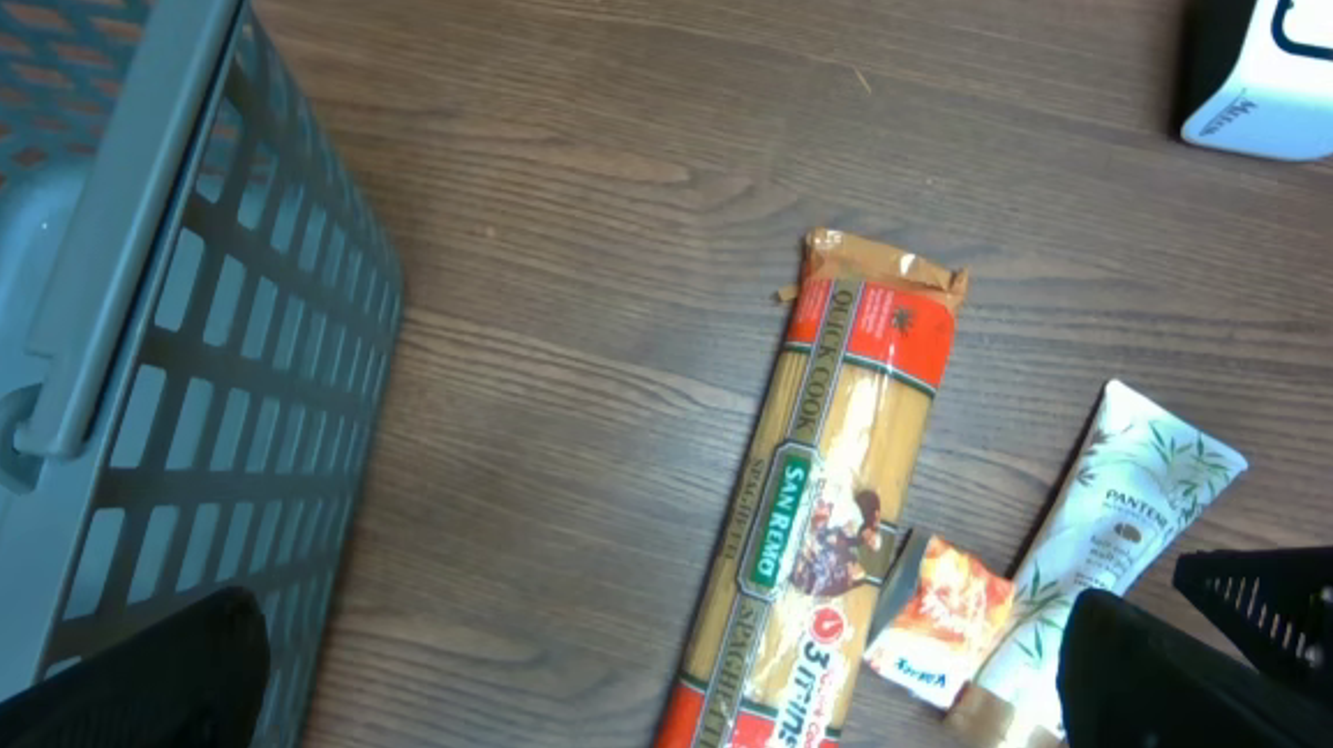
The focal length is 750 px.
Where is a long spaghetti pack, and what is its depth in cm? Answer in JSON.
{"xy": [805, 552], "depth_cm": 37.1}
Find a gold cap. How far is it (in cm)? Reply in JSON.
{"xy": [1022, 744], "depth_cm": 34.5}
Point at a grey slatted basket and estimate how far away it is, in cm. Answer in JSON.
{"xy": [158, 275], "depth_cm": 16.2}
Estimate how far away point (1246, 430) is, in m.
0.419
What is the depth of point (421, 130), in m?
0.444
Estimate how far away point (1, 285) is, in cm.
39.5
